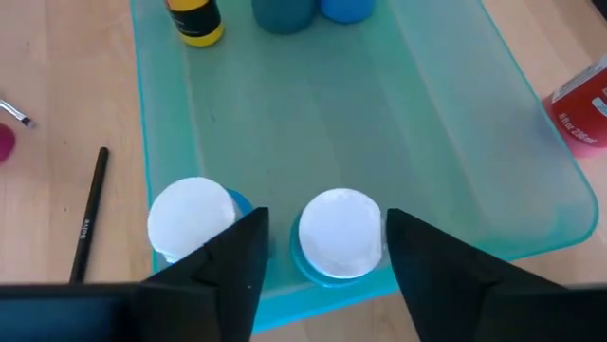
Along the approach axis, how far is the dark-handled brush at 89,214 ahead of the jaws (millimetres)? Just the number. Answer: 74
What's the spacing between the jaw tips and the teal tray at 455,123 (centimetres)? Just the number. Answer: 15.1
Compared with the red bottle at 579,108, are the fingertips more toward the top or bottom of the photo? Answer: Bottom
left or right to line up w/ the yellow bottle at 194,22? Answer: left
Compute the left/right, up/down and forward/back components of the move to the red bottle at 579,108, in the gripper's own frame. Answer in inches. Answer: 6.0 to the right, 1.0 up, 3.4 forward
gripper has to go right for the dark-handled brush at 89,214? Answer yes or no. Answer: No
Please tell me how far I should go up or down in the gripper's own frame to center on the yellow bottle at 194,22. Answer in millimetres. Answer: 76 up
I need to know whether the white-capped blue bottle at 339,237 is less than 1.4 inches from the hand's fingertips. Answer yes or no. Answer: Yes
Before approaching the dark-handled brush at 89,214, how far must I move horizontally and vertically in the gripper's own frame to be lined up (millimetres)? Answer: 144 to the left, 39 down
